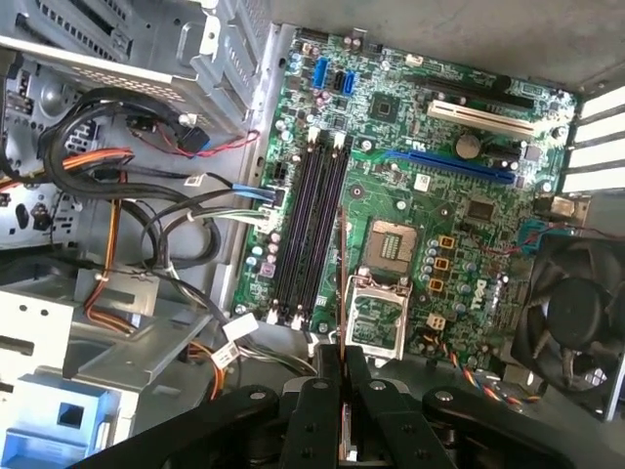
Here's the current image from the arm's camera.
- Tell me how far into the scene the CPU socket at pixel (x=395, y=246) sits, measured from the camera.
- ~32.4 centimetres.
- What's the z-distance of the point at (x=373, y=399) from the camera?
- ~10.5 centimetres.
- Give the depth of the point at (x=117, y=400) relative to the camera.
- ~18.2 centimetres.
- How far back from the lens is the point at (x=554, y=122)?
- ~32.0 centimetres.
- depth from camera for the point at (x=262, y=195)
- ~29.8 centimetres.
